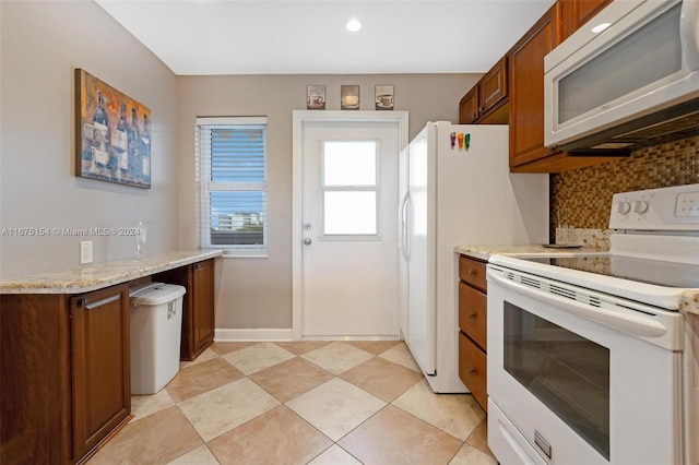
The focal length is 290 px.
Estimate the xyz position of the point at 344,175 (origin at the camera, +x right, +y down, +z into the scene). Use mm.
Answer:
(-44, -519, 2635)

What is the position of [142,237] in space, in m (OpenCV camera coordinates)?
(-1.42, 0.03, 1.99)

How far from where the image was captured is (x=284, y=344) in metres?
2.53

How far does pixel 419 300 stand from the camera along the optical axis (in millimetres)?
1932

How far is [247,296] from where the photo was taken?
8.55ft

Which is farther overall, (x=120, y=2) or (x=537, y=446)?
(x=120, y=2)

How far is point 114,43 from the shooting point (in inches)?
74.1

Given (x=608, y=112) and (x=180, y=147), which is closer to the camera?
(x=608, y=112)

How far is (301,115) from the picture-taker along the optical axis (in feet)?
8.33

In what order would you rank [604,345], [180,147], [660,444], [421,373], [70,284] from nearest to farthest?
[660,444]
[604,345]
[70,284]
[421,373]
[180,147]

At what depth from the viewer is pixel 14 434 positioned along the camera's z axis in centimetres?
119

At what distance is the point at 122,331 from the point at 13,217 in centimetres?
69

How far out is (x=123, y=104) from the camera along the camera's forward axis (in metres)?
1.92

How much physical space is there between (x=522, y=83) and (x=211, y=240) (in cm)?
262

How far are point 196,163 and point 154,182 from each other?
43 cm

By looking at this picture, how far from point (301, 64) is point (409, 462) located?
2734mm

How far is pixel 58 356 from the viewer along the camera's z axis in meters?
1.17

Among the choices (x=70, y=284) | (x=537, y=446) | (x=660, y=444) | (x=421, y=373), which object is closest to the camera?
(x=660, y=444)

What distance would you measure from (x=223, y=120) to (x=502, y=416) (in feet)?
9.32

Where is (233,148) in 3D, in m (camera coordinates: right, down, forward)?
(-1.06, -0.76, 2.66)

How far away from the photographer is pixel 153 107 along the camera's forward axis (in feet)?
7.47

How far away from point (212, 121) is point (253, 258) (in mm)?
1275

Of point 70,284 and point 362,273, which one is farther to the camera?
point 362,273
